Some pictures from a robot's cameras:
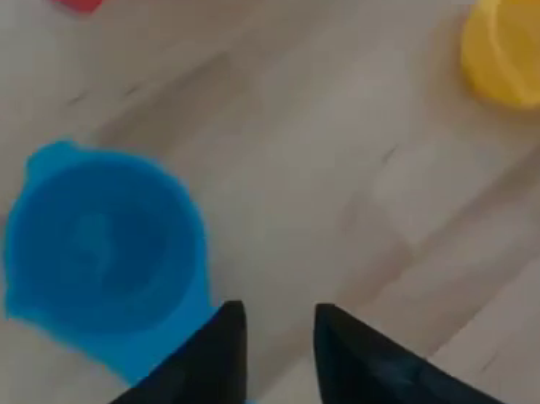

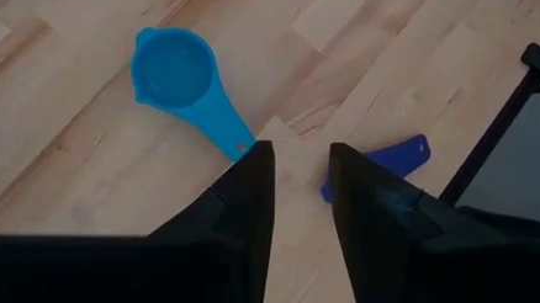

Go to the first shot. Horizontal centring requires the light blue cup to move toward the right.
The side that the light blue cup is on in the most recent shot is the left.
